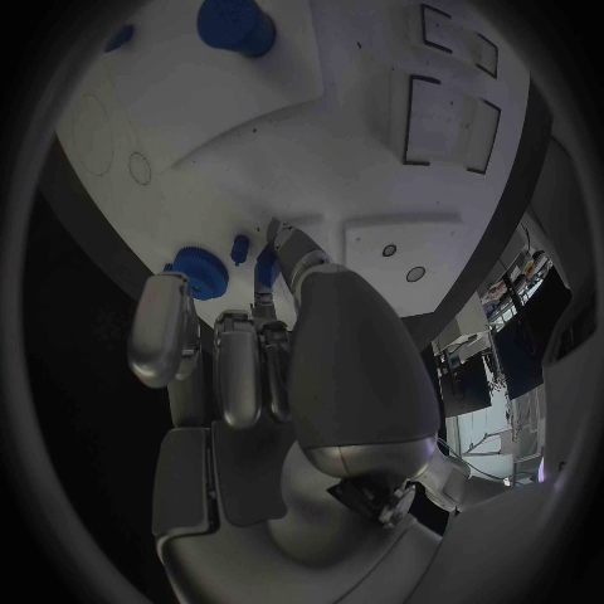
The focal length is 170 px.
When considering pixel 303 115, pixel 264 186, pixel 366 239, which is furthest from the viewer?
pixel 366 239

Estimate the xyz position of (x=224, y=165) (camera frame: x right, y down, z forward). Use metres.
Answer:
(-0.049, -0.072, 0.092)

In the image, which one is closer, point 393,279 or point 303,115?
point 303,115

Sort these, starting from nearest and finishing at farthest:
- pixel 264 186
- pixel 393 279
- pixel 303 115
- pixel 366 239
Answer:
pixel 303 115, pixel 264 186, pixel 366 239, pixel 393 279

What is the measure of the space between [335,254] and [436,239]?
0.097 meters

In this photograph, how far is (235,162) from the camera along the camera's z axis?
9.2 centimetres

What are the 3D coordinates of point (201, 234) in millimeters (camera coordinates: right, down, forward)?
(-86, -47, 133)

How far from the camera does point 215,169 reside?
0.305 ft

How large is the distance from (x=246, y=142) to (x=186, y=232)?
87mm

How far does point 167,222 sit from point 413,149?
0.611ft

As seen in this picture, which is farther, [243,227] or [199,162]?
[243,227]

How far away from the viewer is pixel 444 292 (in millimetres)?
185

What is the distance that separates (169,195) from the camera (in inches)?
3.99

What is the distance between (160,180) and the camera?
9.1 cm

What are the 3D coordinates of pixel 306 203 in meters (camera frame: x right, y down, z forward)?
(0.006, -0.057, 0.115)

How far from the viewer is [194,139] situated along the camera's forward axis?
0.220ft

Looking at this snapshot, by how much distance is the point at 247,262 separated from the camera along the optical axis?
0.160m

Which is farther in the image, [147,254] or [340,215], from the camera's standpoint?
[147,254]

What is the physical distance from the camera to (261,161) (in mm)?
93

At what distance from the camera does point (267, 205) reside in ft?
0.383

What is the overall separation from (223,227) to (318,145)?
91 mm

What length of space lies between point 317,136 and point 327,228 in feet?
0.192
